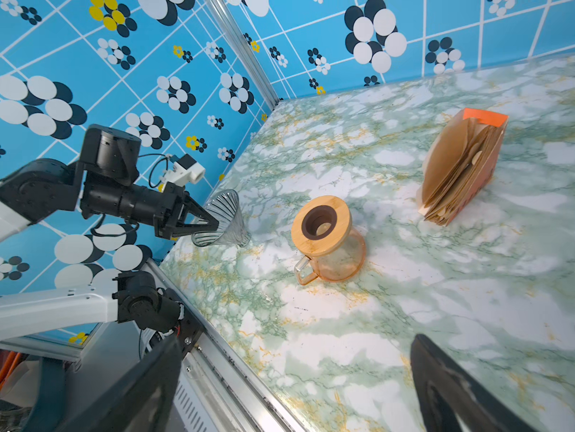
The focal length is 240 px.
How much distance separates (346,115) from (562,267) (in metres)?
0.529

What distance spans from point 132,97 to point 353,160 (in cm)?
64.0

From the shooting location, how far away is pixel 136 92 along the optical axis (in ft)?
2.280

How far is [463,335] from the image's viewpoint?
292 millimetres

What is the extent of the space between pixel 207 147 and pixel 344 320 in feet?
2.384

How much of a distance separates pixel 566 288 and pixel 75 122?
975 millimetres

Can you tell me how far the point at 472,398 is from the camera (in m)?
0.064

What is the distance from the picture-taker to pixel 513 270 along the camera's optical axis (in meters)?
0.298

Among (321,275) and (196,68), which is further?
(196,68)

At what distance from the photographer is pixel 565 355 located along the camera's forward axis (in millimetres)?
240

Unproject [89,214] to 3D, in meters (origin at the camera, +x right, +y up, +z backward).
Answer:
(-0.317, 0.003, -0.397)

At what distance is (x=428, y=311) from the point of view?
1.062ft

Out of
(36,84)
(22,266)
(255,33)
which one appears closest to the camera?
(36,84)

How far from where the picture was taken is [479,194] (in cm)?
36.8

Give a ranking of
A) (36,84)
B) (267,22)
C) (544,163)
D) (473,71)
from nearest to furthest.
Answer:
(544,163) < (473,71) < (36,84) < (267,22)

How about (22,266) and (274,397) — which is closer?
(274,397)

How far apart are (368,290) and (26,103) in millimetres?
827

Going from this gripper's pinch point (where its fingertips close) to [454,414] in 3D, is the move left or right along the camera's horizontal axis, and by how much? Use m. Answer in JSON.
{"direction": "right", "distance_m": 0.046}

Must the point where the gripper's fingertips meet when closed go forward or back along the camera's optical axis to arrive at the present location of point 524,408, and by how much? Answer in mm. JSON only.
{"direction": "forward", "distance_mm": 142}

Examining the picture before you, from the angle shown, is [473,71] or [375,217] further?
[473,71]

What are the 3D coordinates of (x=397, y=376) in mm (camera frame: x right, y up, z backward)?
(139, -190, -306)

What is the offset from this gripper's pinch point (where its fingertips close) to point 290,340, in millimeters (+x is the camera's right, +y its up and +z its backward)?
(5, -145, -311)

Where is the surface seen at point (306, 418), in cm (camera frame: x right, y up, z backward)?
(2.6, -25.9, -33.5)

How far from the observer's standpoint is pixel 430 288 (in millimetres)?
337

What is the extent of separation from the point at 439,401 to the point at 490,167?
371 mm

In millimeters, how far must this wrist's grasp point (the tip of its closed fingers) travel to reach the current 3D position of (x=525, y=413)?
305

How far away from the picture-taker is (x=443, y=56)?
556 millimetres
